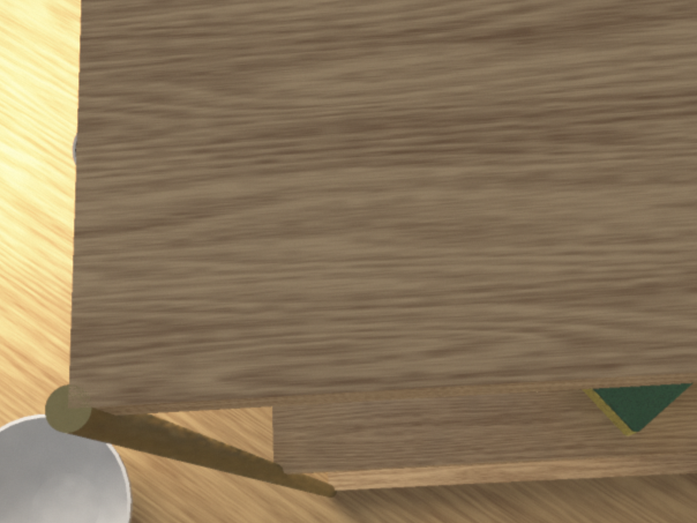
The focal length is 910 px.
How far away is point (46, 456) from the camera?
0.85 meters

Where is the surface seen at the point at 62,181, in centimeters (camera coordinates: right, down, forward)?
(-29.5, -8.2, 94.2)

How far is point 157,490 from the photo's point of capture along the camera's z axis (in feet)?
2.78

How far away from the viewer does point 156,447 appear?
0.909ft

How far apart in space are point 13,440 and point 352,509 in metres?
0.32

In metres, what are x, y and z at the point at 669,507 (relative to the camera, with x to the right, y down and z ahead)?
(0.286, 0.219, 0.808)

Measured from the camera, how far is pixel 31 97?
972 millimetres

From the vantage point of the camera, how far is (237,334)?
0.22m

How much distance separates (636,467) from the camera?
0.80 meters

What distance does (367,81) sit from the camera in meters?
0.23

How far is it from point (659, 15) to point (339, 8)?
3.22 inches

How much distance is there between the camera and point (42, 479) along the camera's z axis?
854mm

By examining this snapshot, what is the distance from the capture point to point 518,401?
518 mm

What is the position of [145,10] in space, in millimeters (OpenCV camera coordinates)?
(-54, -67, 246)
